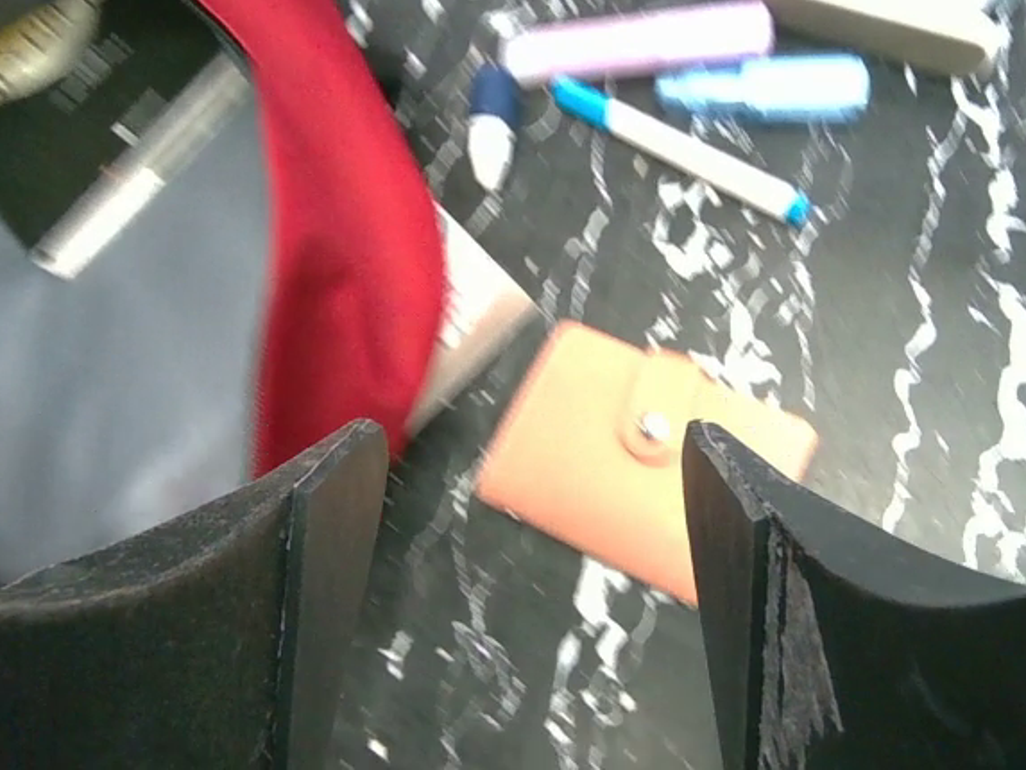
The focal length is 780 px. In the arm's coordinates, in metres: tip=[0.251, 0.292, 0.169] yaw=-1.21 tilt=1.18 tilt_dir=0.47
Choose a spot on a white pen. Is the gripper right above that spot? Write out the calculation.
White pen: at (686, 154)
Going straight down, the gripper lands at: (639, 504)
Error right in the image ≈ 0.023 m
Error up in the image ≈ 0.143 m
Image right, in the arm's axes = (cos(yaw), sin(yaw)) = (cos(-1.21), sin(-1.21)) = (0.353, -0.936)
Image up, in the arm's axes = (-sin(yaw), cos(yaw)) = (0.936, 0.353)
Move = error right × image right + error up × image up = 0.023 × (0.353, -0.936) + 0.143 × (0.936, 0.353) = (0.142, 0.029) m
Goal = tip + move = (0.251, 0.292) + (0.142, 0.029) = (0.393, 0.321) m
Distance to move = √(0.142² + 0.029²) = 0.145 m
Lined up (within 0.02 m)? 0.145 ≥ 0.02, so no
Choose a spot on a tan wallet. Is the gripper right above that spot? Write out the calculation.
Tan wallet: at (645, 450)
Going straight down, the gripper lands at: (639, 504)
Error right in the image ≈ 0.004 m
Error up in the image ≈ 0.018 m
Image right, in the arm's axes = (cos(yaw), sin(yaw)) = (cos(-1.21), sin(-1.21)) = (0.353, -0.936)
Image up, in the arm's axes = (-sin(yaw), cos(yaw)) = (0.936, 0.353)
Move = error right × image right + error up × image up = 0.004 × (0.353, -0.936) + 0.018 × (0.936, 0.353) = (0.018, 0.003) m
Goal = tip + move = (0.251, 0.292) + (0.018, 0.003) = (0.269, 0.295) m
Distance to move = √(0.018² + 0.003²) = 0.018 m
Lined up (within 0.02 m)? 0.018 < 0.02, so yes
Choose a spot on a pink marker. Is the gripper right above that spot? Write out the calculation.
Pink marker: at (638, 40)
Going straight down, the gripper lands at: (639, 504)
Error right in the image ≈ 0.005 m
Error up in the image ≈ 0.196 m
Image right, in the arm's axes = (cos(yaw), sin(yaw)) = (cos(-1.21), sin(-1.21)) = (0.353, -0.936)
Image up, in the arm's axes = (-sin(yaw), cos(yaw)) = (0.936, 0.353)
Move = error right × image right + error up × image up = 0.005 × (0.353, -0.936) + 0.196 × (0.936, 0.353) = (0.185, 0.065) m
Goal = tip + move = (0.251, 0.292) + (0.185, 0.065) = (0.436, 0.357) m
Distance to move = √(0.185² + 0.065²) = 0.196 m
Lined up (within 0.02 m)? 0.196 ≥ 0.02, so no
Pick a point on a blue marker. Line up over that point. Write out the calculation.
Blue marker: at (758, 86)
Going straight down, the gripper lands at: (639, 504)
Error right in the image ≈ 0.053 m
Error up in the image ≈ 0.167 m
Image right, in the arm's axes = (cos(yaw), sin(yaw)) = (cos(-1.21), sin(-1.21)) = (0.353, -0.936)
Image up, in the arm's axes = (-sin(yaw), cos(yaw)) = (0.936, 0.353)
Move = error right × image right + error up × image up = 0.053 × (0.353, -0.936) + 0.167 × (0.936, 0.353) = (0.175, 0.009) m
Goal = tip + move = (0.251, 0.292) + (0.175, 0.009) = (0.426, 0.301) m
Distance to move = √(0.175² + 0.009²) = 0.175 m
Lined up before moving (within 0.02 m)? 0.175 ≥ 0.02, so no
